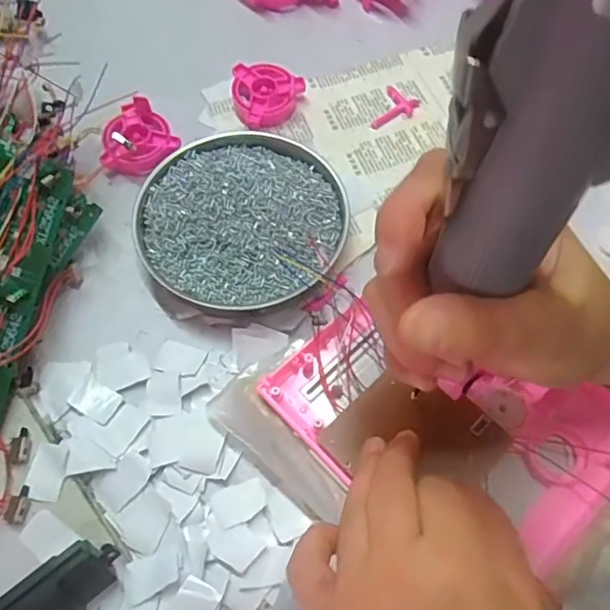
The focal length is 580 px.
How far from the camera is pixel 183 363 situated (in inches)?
13.90

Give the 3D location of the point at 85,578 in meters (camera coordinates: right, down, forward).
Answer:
(-0.105, 0.131, 0.275)

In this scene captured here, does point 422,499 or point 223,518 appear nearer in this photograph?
point 422,499

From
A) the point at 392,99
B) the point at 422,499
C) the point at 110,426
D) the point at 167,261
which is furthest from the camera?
the point at 392,99

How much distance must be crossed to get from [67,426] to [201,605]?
0.404ft

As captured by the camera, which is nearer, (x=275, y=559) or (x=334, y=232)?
(x=275, y=559)

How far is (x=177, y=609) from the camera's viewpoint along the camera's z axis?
28.4 cm

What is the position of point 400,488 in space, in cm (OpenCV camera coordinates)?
(4.1, 7.8, 24.5)

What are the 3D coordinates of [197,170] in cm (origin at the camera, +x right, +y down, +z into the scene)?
(-7.2, -9.1, 39.0)

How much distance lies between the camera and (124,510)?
1.011 feet

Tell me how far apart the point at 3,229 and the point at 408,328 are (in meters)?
0.250

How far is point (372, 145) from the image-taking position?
42.9 cm

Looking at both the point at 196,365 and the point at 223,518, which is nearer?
the point at 223,518

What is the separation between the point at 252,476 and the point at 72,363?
130 millimetres

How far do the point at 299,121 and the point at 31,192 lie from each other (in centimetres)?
20.0

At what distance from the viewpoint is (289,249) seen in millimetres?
376

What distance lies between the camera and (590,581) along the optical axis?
28.5cm

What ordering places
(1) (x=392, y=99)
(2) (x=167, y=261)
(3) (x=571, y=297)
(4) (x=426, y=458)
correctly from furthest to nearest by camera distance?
(1) (x=392, y=99)
(2) (x=167, y=261)
(4) (x=426, y=458)
(3) (x=571, y=297)

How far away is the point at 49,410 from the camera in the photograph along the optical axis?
33.7 centimetres

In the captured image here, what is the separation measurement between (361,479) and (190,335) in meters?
0.149

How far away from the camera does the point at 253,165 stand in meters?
0.396

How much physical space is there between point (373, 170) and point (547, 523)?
0.832 ft

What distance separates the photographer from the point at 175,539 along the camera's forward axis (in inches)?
11.85
